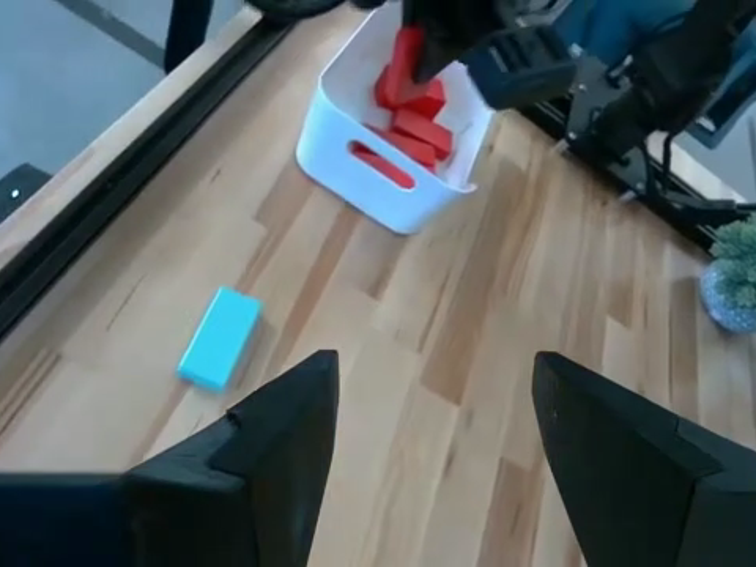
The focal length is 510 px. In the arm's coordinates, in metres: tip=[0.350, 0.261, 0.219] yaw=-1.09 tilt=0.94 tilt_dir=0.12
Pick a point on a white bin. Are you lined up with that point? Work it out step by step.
White bin: at (415, 205)
Spot straight below the gripper: (241, 501)
Offset right in the image ≈ 0.093 m
Offset up in the image ≈ 0.214 m
Image right, in the arm's axes = (cos(yaw), sin(yaw)) = (cos(-1.09), sin(-1.09)) = (0.462, -0.887)
Image up, in the arm's axes = (-sin(yaw), cos(yaw)) = (0.887, 0.462)
Move = offset right · image right + offset up · image up = 0.093 · (0.462, -0.887) + 0.214 · (0.887, 0.462) = (0.233, 0.016) m
Target = tip + move = (0.350, 0.261) + (0.233, 0.016) = (0.583, 0.277) m
Distance to move = √(0.233² + 0.016²) = 0.234 m
Lined up (within 0.02 m)? 0.234 ≥ 0.02, so no
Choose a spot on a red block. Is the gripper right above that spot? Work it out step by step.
Red block: at (411, 123)
Spot straight below the gripper: (241, 501)
Offset right in the image ≈ 0.103 m
Offset up in the image ≈ 0.332 m
Image right, in the arm's axes = (cos(yaw), sin(yaw)) = (cos(-1.09), sin(-1.09)) = (0.462, -0.887)
Image up, in the arm's axes = (-sin(yaw), cos(yaw)) = (0.887, 0.462)
Move = offset right · image right + offset up · image up = 0.103 · (0.462, -0.887) + 0.332 · (0.887, 0.462) = (0.342, 0.062) m
Target = tip + move = (0.350, 0.261) + (0.342, 0.062) = (0.692, 0.323) m
Distance to move = √(0.342² + 0.062²) = 0.348 m
Lined up (within 0.02 m)? 0.348 ≥ 0.02, so no
